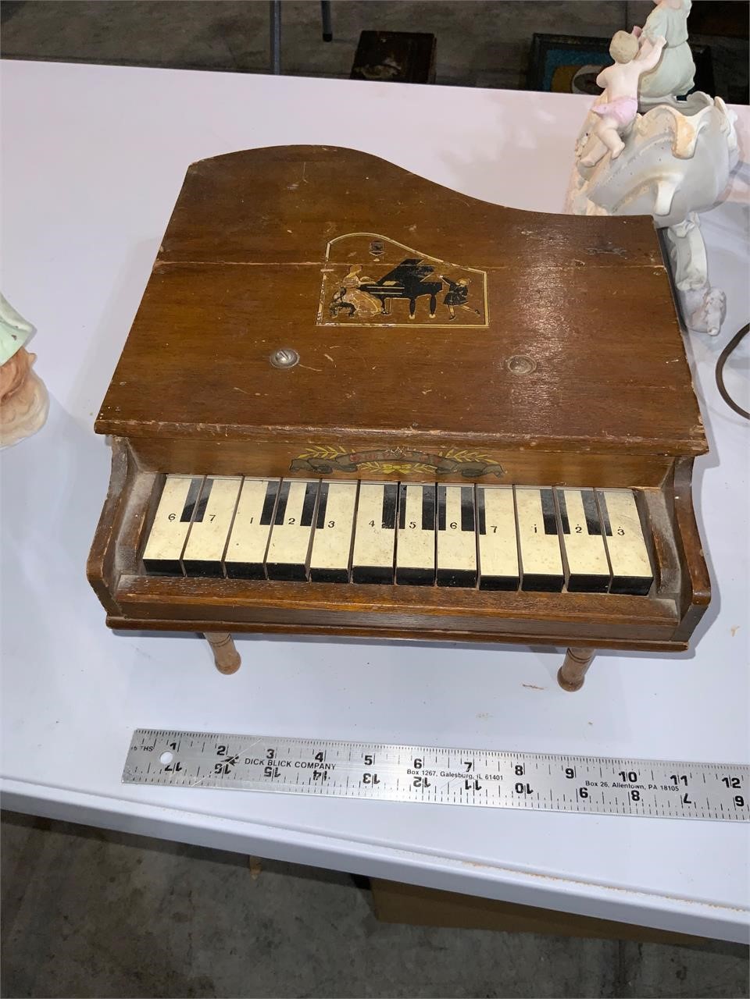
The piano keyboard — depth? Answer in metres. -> 0.691
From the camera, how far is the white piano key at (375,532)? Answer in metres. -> 0.693
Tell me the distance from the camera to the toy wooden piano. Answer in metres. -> 0.673
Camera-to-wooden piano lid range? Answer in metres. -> 0.711
